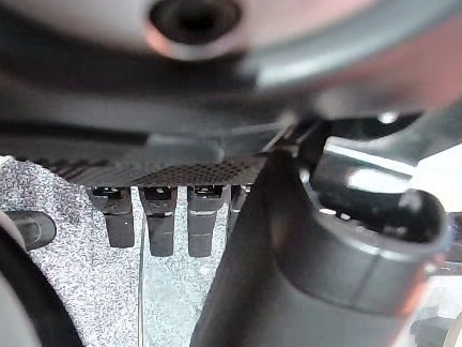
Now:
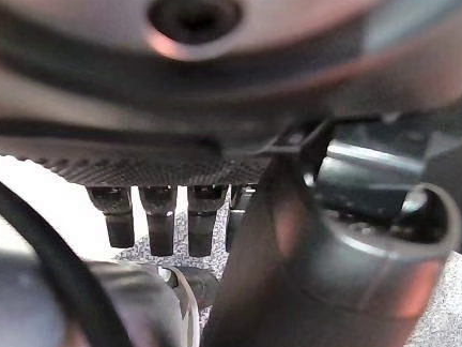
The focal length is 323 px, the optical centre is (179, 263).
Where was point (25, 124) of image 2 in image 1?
on the gripper
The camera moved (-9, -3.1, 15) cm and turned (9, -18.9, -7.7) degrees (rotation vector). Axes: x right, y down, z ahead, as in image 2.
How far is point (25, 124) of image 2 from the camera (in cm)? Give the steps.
In image 1: it moves with the camera, so can't triangulate
Depth by eye ≈ 5.8 cm
